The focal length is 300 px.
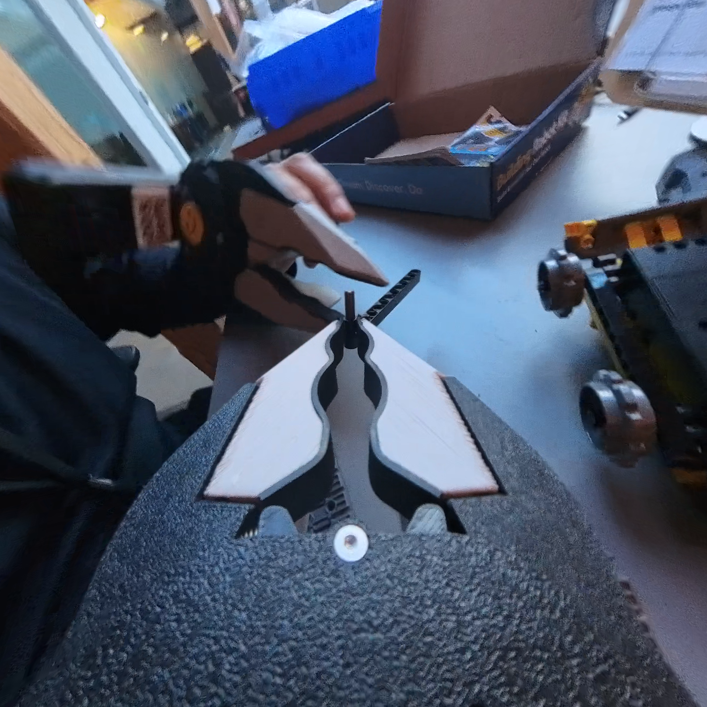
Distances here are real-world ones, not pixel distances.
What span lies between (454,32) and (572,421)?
0.574m

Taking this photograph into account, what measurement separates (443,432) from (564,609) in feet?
0.128

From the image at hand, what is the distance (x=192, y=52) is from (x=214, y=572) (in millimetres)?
7463

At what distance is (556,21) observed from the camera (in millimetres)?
347

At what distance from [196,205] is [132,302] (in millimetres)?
197

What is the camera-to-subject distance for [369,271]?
15.4 cm

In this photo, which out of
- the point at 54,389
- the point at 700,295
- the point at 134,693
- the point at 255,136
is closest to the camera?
the point at 134,693

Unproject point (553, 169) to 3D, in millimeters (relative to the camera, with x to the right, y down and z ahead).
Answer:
(224, -206, 333)

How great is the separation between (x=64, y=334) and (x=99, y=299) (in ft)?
0.316

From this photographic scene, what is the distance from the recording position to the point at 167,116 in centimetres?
456.8

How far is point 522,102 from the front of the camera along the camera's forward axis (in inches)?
15.91

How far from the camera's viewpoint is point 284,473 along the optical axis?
68mm

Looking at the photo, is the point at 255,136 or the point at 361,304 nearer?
the point at 361,304

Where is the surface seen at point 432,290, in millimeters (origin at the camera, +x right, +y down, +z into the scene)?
(74, -59, 275)

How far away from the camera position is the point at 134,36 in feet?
13.971

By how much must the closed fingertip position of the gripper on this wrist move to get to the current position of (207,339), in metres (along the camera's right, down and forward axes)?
(-0.517, -0.036, 0.896)

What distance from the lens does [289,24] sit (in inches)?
23.28

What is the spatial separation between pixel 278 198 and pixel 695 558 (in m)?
0.250

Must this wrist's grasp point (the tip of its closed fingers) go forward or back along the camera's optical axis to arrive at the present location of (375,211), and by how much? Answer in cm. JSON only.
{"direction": "forward", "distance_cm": 26.2}

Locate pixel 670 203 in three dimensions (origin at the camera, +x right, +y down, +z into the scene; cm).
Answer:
(18.0, -8.5, 16.8)

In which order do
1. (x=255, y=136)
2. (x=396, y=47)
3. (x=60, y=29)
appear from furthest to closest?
(x=60, y=29)
(x=255, y=136)
(x=396, y=47)

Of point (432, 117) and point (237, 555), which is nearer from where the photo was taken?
point (237, 555)

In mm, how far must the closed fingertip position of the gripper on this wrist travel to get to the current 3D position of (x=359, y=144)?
514

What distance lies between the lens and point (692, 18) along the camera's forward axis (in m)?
0.212

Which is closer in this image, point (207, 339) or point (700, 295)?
point (700, 295)

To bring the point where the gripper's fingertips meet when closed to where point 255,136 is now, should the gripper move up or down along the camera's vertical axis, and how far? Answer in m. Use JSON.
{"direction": "up", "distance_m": 0.462}

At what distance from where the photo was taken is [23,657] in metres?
0.152
